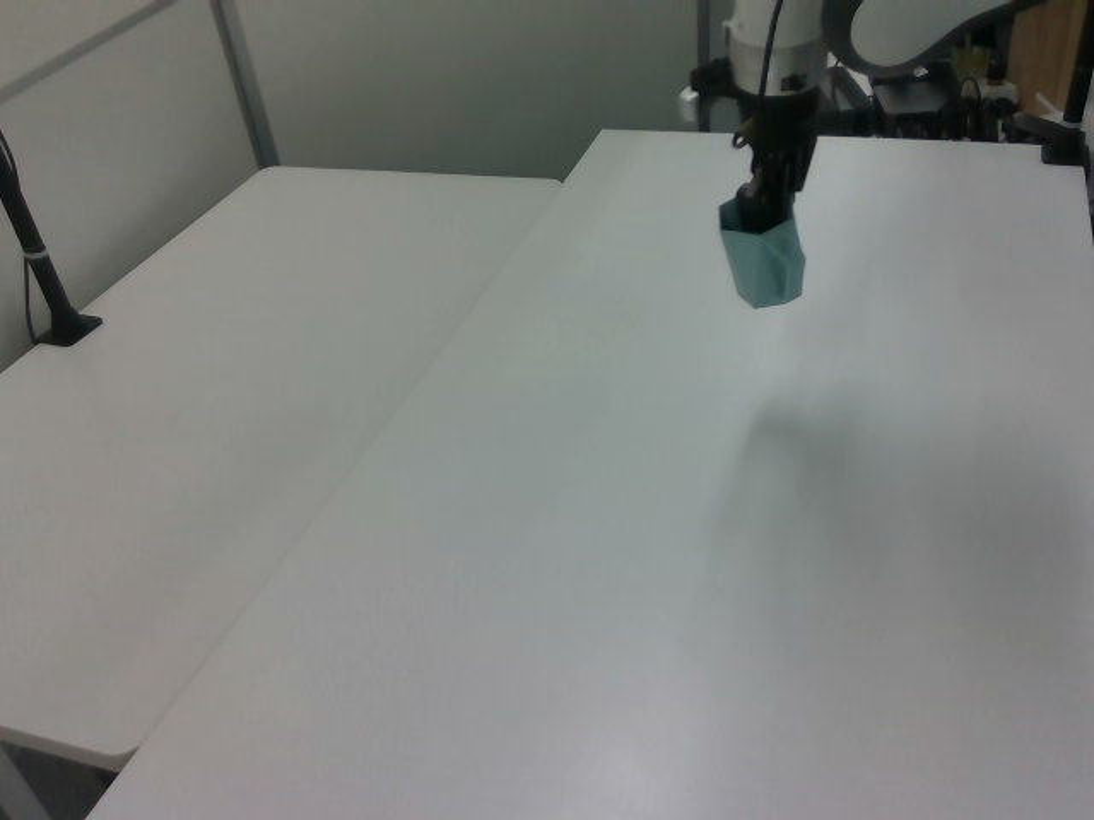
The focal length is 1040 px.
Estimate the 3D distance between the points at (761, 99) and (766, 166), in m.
0.063
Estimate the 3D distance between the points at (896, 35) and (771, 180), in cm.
24.2
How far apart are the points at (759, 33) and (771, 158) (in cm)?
13.1
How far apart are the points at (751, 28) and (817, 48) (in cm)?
6.4
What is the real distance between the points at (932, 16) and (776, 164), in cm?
24.6
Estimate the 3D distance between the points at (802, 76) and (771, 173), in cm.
10.8
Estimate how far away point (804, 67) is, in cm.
94.4
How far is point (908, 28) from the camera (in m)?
0.810
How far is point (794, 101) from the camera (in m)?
0.979
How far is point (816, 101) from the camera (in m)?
0.995
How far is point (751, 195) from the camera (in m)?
1.027
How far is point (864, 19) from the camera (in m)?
0.813
